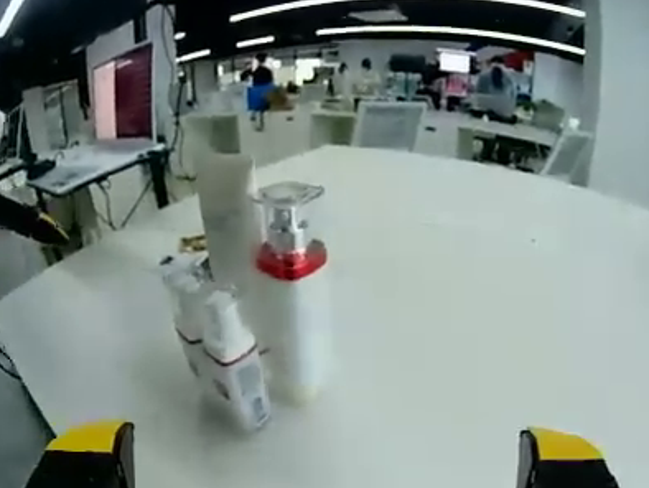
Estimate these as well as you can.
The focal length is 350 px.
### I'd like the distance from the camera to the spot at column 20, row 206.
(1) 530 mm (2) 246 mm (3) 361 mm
(2) 246 mm

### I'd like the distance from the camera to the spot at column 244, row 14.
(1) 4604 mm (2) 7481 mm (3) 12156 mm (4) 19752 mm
(1) 4604 mm

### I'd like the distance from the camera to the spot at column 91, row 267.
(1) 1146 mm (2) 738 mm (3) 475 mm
(3) 475 mm

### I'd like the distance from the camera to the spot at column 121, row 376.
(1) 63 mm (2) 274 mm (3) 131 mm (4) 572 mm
(2) 274 mm

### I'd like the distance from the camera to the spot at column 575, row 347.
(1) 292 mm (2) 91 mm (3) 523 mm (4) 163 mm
(1) 292 mm

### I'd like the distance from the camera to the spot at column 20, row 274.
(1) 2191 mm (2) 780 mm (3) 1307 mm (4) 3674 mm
(3) 1307 mm

